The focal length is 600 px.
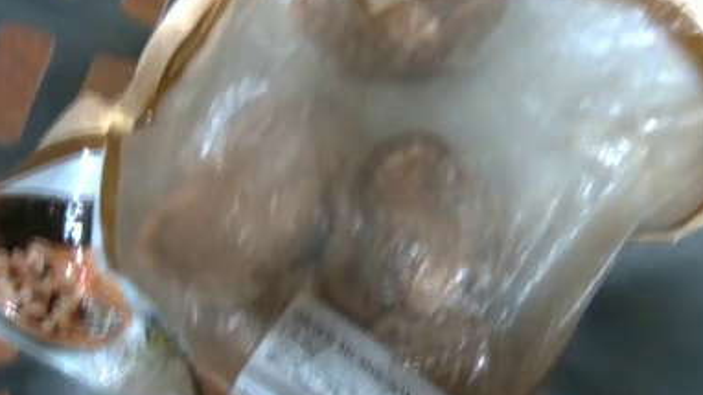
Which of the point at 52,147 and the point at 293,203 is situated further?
the point at 52,147

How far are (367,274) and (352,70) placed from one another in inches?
1.71

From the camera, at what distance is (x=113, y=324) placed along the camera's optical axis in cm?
14.6

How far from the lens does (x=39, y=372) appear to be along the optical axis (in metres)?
0.18

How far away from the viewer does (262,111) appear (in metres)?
0.13

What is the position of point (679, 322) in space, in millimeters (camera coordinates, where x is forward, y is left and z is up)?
(130, -76, -29)

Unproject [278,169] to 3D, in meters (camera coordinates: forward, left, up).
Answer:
(0.126, 0.015, 0.005)

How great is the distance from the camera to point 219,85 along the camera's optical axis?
0.14 metres

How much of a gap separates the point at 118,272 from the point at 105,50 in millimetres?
53

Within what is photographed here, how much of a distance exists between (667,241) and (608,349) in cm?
2.9

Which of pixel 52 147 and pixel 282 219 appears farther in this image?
pixel 52 147

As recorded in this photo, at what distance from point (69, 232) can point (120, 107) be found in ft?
0.10

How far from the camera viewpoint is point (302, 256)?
0.397 ft

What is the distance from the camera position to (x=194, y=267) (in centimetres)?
13.0

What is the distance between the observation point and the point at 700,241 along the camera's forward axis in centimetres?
12.8

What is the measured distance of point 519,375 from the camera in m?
0.12

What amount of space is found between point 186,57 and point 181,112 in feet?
0.05

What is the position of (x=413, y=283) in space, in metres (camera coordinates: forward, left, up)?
(0.117, -0.012, -0.017)

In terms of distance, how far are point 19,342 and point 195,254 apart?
5.3cm

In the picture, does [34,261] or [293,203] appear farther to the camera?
[34,261]

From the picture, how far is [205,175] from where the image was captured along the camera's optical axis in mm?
131
